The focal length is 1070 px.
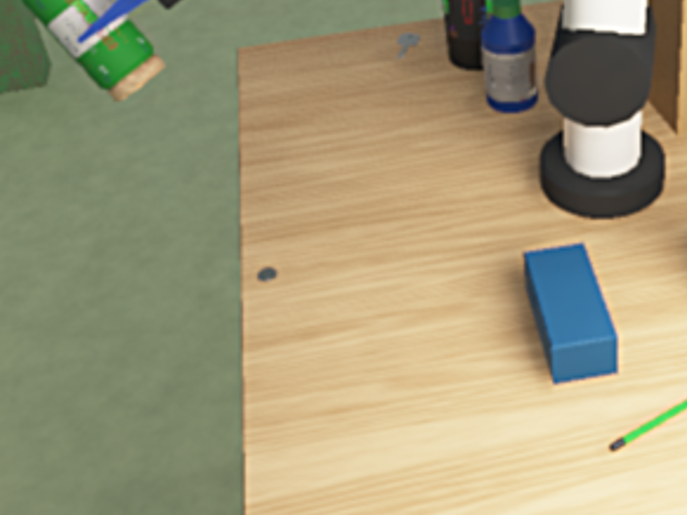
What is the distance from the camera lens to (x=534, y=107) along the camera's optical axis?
1133 mm

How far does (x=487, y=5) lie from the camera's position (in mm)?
1150

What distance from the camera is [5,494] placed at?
206.2 cm

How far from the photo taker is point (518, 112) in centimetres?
112.9

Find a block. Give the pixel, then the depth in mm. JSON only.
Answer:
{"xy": [570, 313], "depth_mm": 834}

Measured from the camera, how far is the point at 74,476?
6.782 ft

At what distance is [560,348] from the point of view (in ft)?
2.660

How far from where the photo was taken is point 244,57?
1298mm

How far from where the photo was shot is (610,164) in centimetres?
96.1

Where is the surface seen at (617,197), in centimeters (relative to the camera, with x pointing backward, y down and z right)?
(-95.4, -5.5, 25.0)

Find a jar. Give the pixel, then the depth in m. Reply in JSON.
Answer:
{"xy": [76, 12], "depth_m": 1.028}

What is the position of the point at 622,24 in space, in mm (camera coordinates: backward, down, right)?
(-867, -195, 233)
